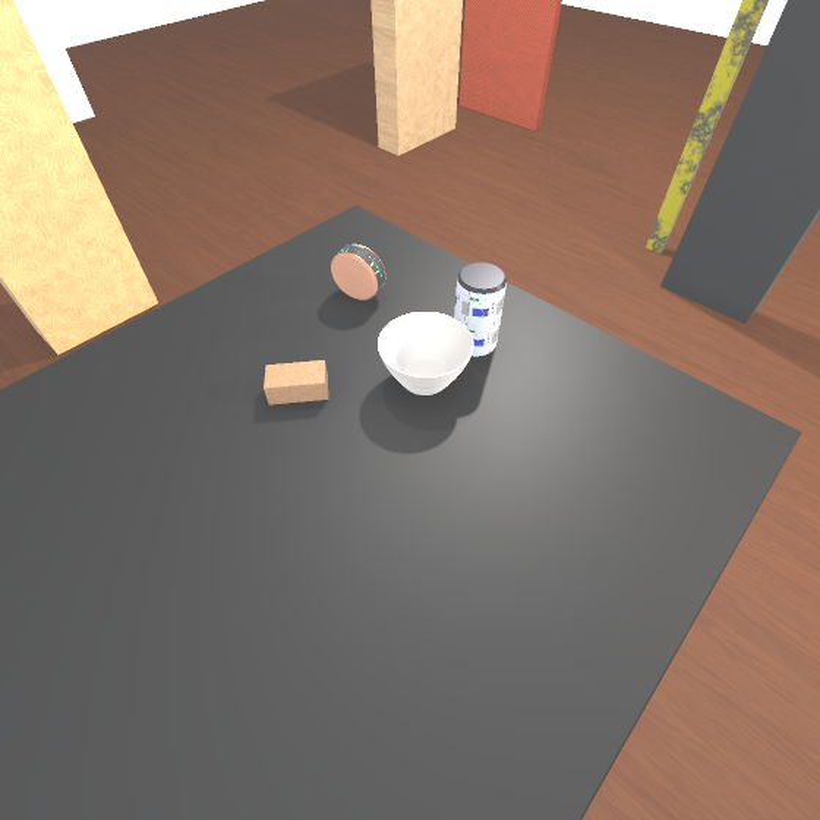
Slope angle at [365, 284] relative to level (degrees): 90
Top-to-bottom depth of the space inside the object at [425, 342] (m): 0.065
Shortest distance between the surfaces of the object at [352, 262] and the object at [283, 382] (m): 0.166
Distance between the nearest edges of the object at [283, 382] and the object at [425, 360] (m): 0.079
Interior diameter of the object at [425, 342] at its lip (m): 0.124
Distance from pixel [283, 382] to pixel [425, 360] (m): 0.205
